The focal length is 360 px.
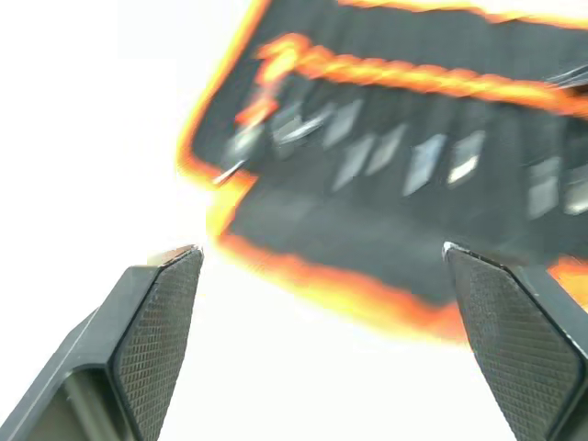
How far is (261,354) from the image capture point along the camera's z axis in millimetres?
151

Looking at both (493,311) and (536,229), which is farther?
(536,229)

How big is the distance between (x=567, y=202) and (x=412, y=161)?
0.231 feet

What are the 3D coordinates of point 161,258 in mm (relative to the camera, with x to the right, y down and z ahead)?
(-33, 9, 90)

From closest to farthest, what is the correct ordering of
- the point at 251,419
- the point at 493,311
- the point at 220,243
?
1. the point at 493,311
2. the point at 251,419
3. the point at 220,243

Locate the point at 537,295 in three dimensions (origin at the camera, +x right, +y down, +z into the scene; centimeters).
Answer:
(4.7, 1.4, 6.8)

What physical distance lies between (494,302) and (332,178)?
11.0cm

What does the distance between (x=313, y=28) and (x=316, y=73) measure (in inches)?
1.64

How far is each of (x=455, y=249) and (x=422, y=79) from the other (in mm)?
129

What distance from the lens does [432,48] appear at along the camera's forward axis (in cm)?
20.8

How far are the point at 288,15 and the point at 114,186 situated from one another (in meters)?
0.160

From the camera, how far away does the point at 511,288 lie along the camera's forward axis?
73 mm

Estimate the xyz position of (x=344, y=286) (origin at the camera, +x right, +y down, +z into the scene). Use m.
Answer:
(0.022, 0.028, 0.156)

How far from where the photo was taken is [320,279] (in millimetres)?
160

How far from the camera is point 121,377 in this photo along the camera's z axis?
0.200ft

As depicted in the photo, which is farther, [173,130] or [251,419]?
[173,130]

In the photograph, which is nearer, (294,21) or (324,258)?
(324,258)

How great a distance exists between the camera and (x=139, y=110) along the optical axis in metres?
0.235

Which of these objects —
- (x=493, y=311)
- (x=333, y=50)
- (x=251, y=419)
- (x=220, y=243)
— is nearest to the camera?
(x=493, y=311)

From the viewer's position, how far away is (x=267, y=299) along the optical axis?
16.0cm

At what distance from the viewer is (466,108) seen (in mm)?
187

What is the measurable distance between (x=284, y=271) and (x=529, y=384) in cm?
10.7

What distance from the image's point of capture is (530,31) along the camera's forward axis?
0.205m
